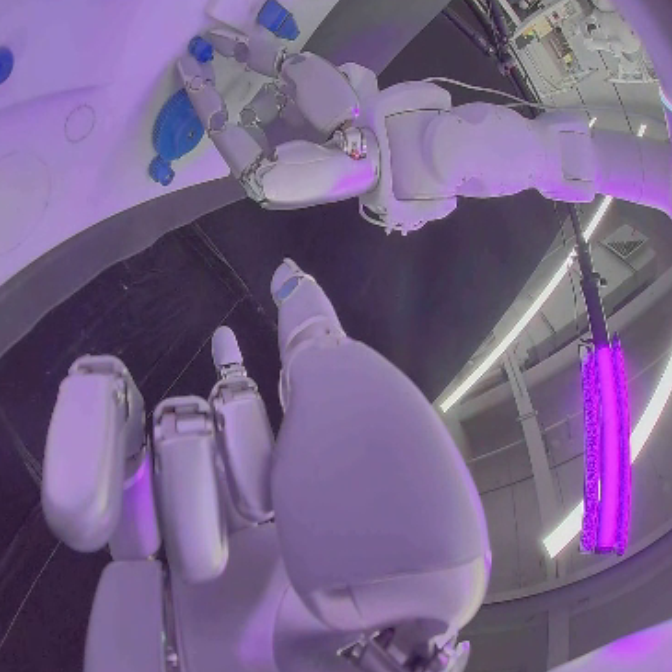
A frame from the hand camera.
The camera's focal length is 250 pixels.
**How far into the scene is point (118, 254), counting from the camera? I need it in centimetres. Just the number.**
21.5

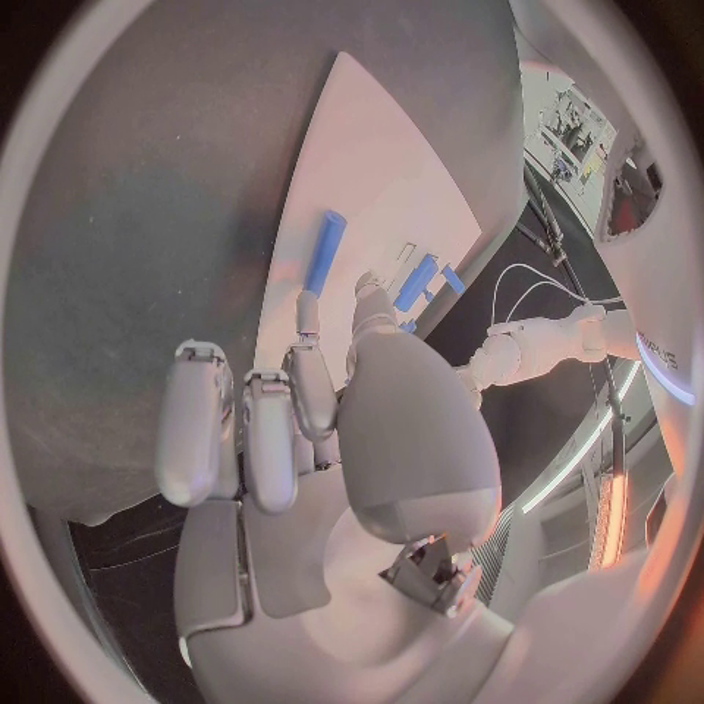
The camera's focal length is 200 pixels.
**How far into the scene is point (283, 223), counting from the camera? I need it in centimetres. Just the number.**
9.7

